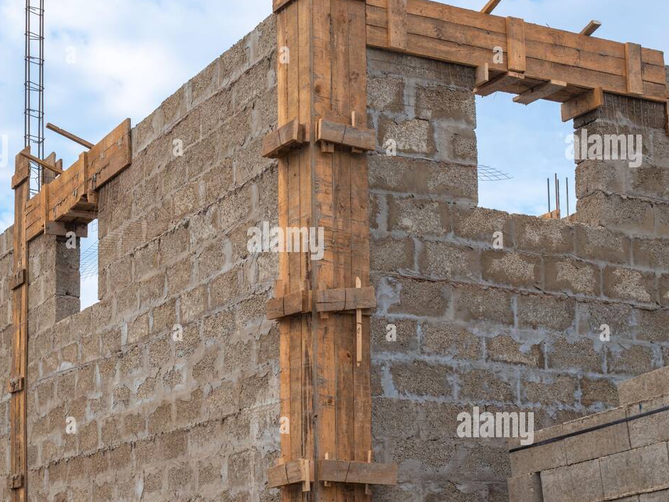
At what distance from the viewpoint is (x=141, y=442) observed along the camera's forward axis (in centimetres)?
1222

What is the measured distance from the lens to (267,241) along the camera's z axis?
1054 centimetres

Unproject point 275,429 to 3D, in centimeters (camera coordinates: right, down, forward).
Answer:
(-47, 141, 1011)

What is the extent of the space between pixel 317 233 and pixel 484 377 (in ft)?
6.39

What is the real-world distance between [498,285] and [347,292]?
170cm

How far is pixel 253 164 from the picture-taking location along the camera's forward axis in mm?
11004

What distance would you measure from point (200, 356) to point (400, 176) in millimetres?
2477

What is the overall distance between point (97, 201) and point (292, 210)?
4622 millimetres

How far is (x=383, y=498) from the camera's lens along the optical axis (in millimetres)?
9848

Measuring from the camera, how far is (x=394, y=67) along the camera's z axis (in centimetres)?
1082

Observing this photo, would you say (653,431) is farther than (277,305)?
No

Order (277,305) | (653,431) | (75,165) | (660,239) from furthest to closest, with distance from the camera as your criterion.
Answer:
(75,165), (660,239), (277,305), (653,431)

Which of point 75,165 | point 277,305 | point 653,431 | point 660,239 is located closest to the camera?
point 653,431

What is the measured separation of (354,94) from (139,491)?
4.47 metres

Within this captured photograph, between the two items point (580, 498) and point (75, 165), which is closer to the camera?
point (580, 498)

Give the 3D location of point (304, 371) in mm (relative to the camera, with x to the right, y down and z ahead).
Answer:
(-230, 915, 9741)

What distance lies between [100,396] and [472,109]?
4.91m

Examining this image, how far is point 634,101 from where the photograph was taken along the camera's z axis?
12.2m

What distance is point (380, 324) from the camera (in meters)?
10.2

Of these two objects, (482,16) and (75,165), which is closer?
(482,16)

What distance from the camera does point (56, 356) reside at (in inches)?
567

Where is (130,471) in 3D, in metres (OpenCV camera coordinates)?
(-1.98, 2.14, 12.37)

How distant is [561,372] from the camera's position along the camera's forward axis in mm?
11081
